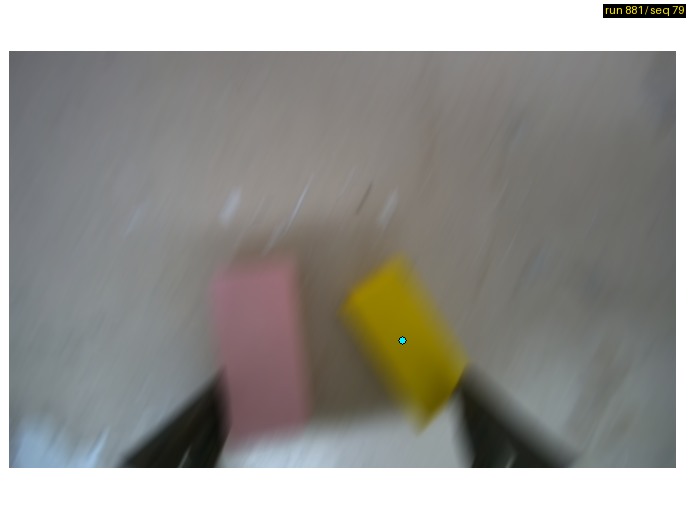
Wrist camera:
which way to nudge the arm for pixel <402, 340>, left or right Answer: right
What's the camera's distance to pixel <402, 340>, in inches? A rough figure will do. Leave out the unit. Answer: 4
